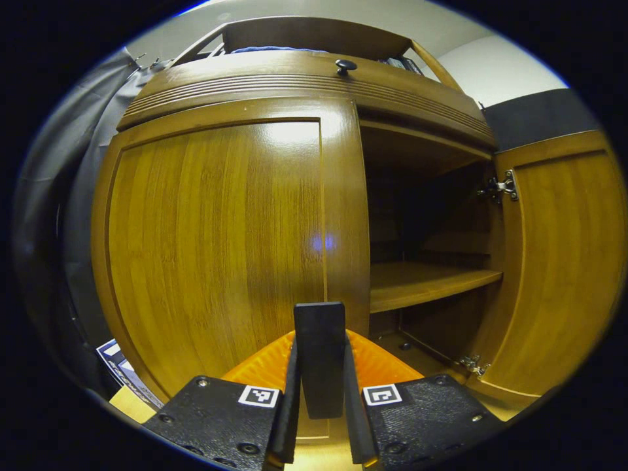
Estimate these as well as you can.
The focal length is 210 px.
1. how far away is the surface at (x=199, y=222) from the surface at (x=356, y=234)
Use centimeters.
about 12.3 cm
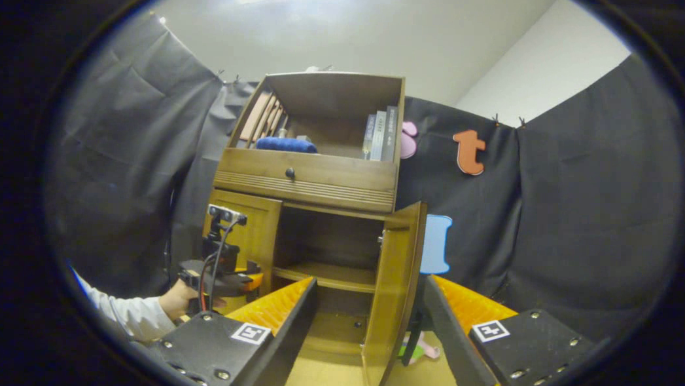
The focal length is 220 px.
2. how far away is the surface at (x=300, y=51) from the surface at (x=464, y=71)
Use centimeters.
about 200.1 cm
